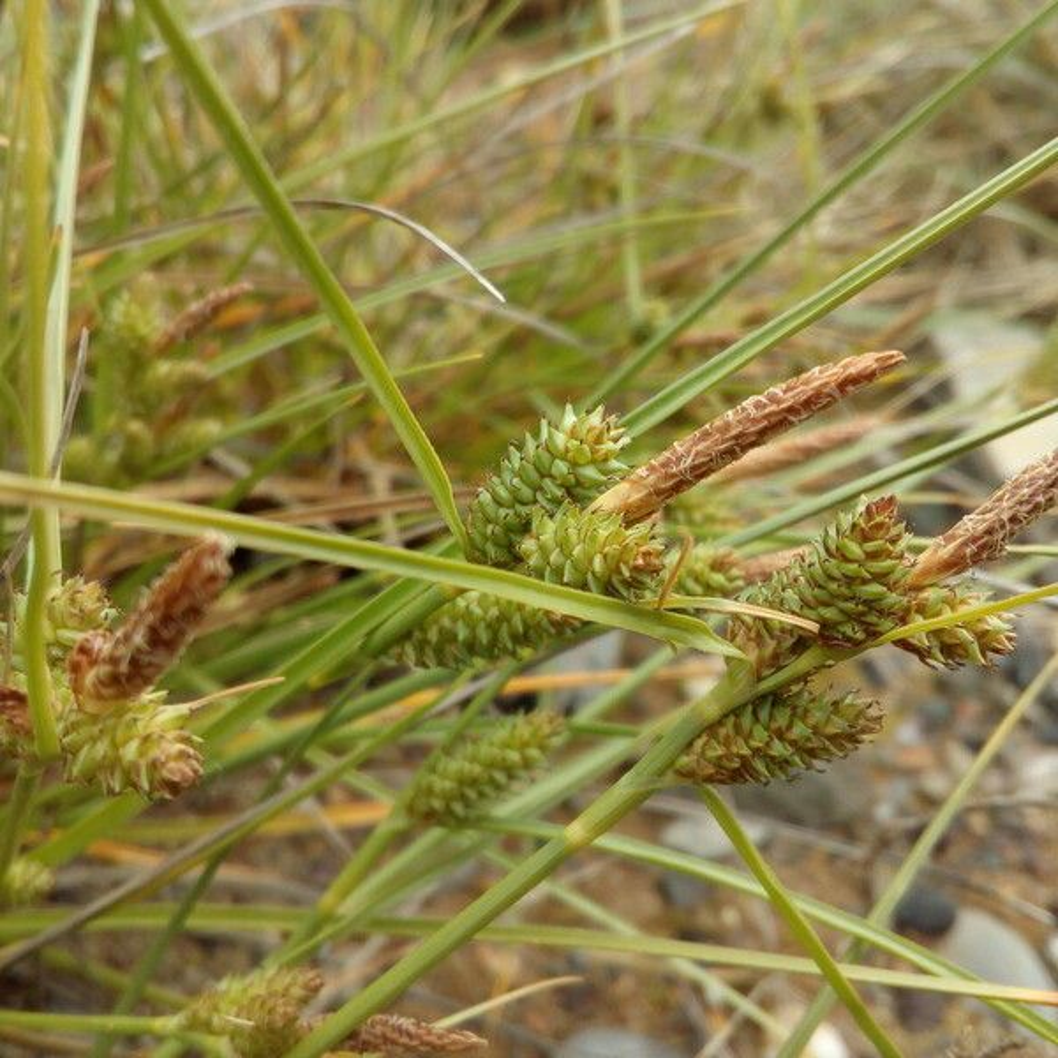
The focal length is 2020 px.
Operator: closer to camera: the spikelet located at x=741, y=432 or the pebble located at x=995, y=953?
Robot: The spikelet.
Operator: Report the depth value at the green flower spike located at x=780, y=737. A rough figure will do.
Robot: Approximately 0.14 metres.
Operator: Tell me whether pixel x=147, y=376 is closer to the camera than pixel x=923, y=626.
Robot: Nope.
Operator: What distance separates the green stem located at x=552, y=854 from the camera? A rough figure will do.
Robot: Approximately 0.14 metres.
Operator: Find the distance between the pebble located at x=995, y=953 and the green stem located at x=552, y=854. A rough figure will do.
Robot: Approximately 0.13 metres.
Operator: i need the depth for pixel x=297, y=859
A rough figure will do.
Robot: Approximately 0.26 metres.
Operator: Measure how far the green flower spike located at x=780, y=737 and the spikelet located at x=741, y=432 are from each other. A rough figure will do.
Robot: Approximately 0.02 metres.
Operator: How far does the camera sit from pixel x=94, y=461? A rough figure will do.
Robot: Approximately 0.21 metres.
